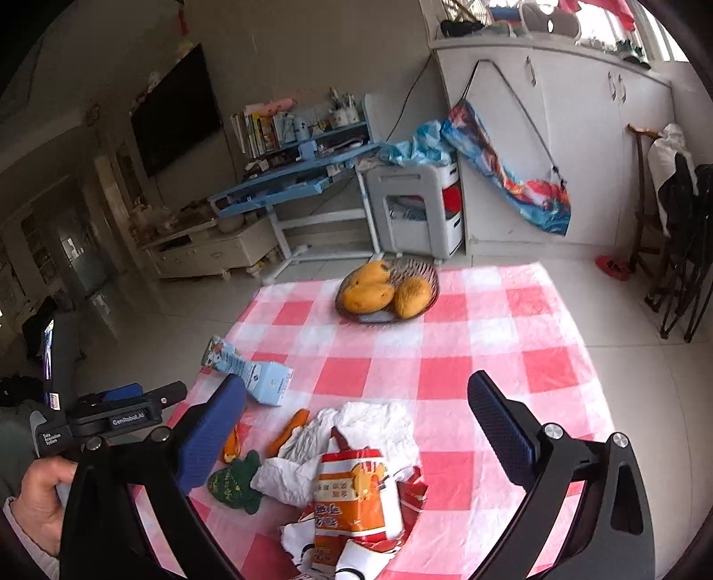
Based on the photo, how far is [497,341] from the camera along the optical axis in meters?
0.276

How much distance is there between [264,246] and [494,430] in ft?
5.441

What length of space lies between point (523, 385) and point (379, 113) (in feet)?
4.425

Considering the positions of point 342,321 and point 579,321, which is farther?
point 579,321

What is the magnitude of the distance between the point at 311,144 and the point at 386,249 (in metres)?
0.622

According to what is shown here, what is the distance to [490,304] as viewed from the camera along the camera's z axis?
326 millimetres

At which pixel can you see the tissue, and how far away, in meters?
(356, 428), 0.214 meters

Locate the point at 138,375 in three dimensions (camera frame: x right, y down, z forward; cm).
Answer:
(-118.3, 40.9, 109.9)

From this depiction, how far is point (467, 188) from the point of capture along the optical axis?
100.8 centimetres

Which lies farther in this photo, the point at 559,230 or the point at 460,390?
the point at 559,230

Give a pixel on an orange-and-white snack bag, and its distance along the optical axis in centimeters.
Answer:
(356,490), 15.3 centimeters

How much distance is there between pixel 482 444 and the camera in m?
0.191

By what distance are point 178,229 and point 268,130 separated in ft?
3.495

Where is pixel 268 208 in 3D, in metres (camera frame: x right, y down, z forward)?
(-0.500, -0.521, 1.449)

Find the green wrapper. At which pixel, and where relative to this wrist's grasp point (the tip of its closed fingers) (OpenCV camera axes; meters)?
(235,481), offset (-0.106, 0.121, 0.054)

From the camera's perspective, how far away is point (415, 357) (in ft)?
0.967

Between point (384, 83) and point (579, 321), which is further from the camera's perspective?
point (384, 83)

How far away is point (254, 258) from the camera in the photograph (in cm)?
153.9

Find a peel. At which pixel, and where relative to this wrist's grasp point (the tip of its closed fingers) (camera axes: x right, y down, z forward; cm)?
(290, 428), offset (-6.5, 8.7, 11.0)

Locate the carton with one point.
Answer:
(250,370)

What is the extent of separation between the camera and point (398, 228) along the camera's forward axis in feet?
4.012

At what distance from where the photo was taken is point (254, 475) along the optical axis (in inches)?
7.53
